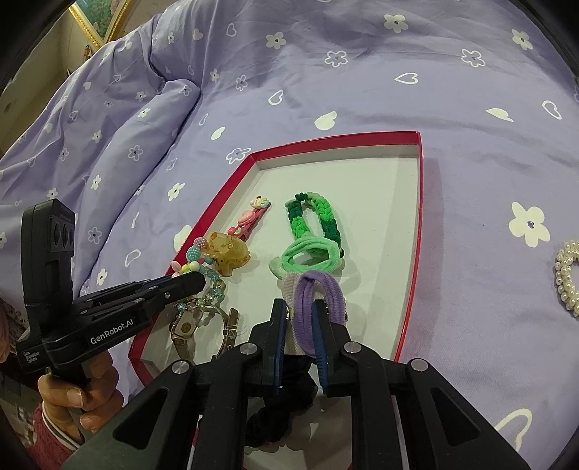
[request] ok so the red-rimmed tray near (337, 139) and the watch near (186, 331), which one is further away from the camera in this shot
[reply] the red-rimmed tray
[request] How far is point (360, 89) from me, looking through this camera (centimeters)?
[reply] 26.0cm
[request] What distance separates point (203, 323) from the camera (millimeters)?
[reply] 179mm
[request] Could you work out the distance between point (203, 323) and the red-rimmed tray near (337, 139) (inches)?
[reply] 8.8in
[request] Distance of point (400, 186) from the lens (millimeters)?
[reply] 172mm
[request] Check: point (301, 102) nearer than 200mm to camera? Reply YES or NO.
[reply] NO
